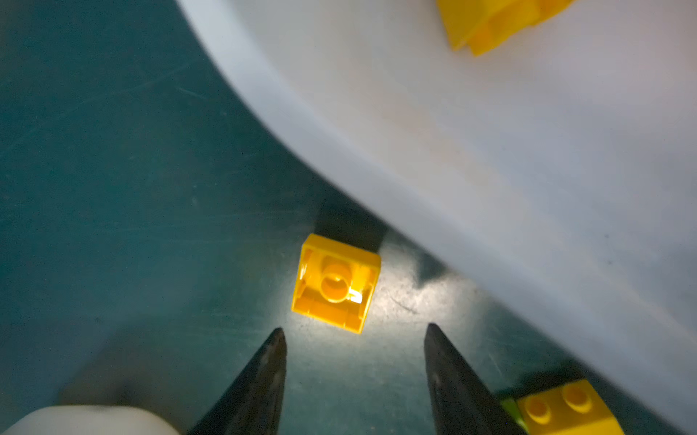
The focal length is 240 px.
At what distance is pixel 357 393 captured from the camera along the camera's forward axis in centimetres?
13.2

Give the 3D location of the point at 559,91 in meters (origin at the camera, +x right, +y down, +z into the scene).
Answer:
(0.067, -0.033, 0.078)

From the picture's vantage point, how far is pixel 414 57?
0.080 m

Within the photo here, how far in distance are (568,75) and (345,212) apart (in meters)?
0.087

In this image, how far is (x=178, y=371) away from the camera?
150 millimetres

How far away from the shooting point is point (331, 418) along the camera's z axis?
0.460 feet

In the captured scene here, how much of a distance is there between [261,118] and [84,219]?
0.116 metres

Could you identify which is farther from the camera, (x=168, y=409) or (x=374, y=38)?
(x=168, y=409)

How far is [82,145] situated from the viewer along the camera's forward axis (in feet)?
0.379

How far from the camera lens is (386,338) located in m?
0.119

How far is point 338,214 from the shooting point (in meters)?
0.105

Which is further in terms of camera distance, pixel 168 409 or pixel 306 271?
pixel 168 409

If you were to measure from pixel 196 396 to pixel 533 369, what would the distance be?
190 mm

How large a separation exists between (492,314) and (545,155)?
2.59 inches

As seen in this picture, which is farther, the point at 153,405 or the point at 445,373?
the point at 153,405

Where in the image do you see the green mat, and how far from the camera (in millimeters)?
(113, 151), 114 millimeters

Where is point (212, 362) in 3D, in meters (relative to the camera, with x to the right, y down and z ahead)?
(-0.080, 0.089, 0.143)

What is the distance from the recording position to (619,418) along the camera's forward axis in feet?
0.369

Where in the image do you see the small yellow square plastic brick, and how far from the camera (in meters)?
(335,282), 0.101 meters
